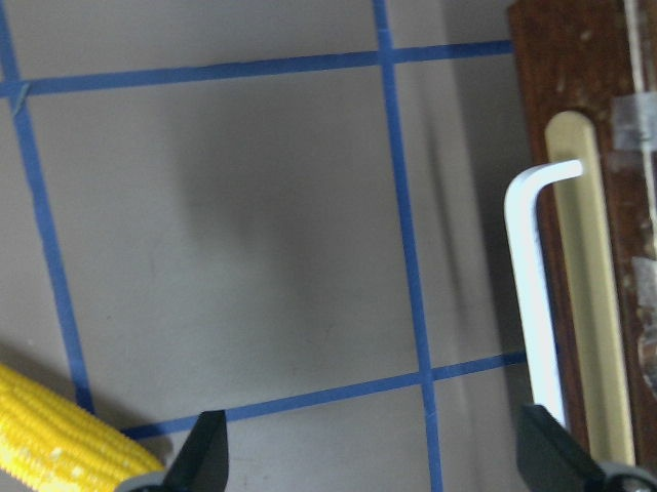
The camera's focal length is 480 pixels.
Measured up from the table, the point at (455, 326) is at 0.0 inches.
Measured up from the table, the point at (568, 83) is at 5.9 inches.
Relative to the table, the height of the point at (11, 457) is 1.8 inches.
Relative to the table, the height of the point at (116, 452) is 1.3 inches.
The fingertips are 7.4 inches off the table.
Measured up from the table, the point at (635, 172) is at 7.0 inches.
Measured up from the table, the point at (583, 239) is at 5.9 inches.
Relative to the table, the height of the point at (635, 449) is 6.2 inches.
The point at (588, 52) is 6.4 inches above the table.
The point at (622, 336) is 6.3 inches above the table.
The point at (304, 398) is 0.0 inches above the table.
